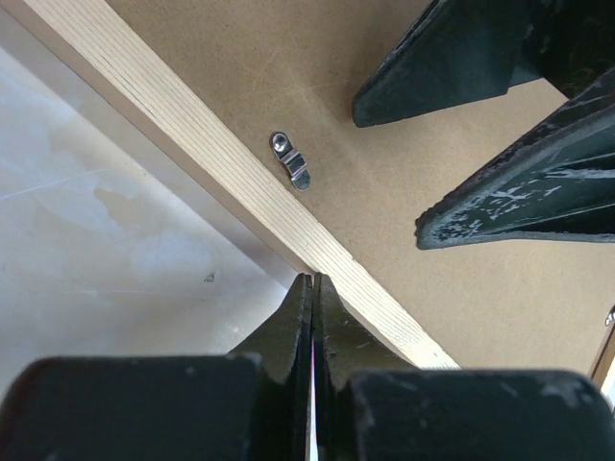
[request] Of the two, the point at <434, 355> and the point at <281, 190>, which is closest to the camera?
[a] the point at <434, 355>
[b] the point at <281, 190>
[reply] b
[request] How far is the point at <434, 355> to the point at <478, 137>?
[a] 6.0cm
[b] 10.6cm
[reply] b
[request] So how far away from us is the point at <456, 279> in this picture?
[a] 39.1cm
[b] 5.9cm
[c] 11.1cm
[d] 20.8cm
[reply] d
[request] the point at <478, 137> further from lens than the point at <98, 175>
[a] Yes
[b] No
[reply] a
